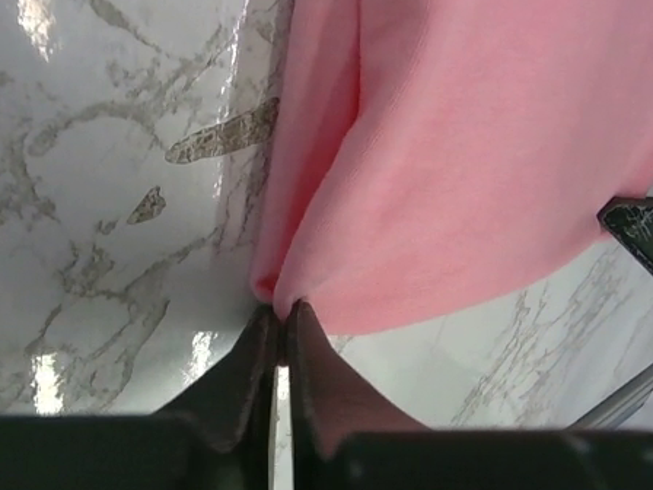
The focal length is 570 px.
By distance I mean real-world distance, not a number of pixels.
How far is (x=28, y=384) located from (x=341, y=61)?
0.303 ft

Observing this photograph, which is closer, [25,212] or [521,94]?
[25,212]

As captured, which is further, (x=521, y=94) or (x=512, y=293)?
(x=512, y=293)

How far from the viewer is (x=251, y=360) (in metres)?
0.101

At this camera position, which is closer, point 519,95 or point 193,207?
point 193,207

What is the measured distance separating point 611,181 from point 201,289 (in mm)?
186

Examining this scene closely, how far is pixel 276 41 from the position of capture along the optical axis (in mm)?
109

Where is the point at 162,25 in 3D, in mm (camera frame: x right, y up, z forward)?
(-27, 36, 93)

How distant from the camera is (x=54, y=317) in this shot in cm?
10.8

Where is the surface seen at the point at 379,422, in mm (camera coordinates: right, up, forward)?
(7, -23, 76)

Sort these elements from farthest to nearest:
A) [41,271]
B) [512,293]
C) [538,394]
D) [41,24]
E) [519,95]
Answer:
[538,394], [512,293], [519,95], [41,271], [41,24]

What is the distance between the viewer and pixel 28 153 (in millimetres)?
89

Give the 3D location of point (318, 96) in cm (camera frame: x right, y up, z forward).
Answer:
(-0.2, 3.1, 12.1)

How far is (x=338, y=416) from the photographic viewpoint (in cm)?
7.8

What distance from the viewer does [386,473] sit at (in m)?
0.032

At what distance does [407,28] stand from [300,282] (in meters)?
0.061

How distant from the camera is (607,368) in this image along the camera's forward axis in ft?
1.614

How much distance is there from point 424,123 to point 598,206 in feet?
0.476

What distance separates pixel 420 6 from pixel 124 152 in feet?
0.208

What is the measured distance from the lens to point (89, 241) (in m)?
0.104

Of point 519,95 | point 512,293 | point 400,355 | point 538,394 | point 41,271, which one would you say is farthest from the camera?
point 538,394

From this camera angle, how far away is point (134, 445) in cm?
3.2

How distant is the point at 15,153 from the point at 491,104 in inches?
4.52
